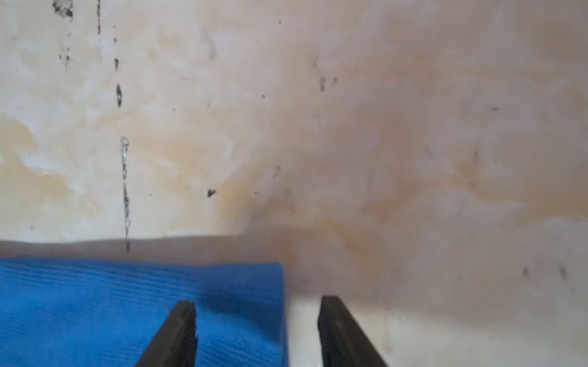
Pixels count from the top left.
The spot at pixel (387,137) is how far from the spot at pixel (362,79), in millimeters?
I'd say 21 mm.

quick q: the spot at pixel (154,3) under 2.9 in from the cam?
no

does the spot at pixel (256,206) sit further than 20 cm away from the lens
no

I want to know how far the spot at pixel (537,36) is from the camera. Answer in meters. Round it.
The camera is 0.11 m from the spot at pixel (537,36).

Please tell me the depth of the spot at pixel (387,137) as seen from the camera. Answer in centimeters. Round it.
It's 11 cm away.

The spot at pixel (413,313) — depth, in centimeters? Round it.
Roughly 12 cm from the viewpoint.

